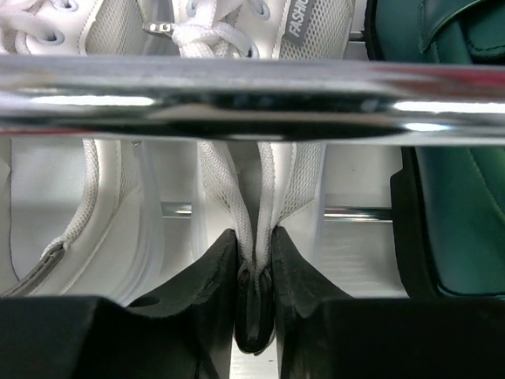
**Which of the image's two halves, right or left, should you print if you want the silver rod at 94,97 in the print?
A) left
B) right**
A

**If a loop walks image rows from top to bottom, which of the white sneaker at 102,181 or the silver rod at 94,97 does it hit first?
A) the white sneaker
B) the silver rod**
B

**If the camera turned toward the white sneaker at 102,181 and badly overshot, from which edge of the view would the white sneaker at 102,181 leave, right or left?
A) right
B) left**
A

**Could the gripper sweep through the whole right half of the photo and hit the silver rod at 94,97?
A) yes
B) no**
B

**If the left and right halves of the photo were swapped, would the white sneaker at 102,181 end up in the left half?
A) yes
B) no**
B

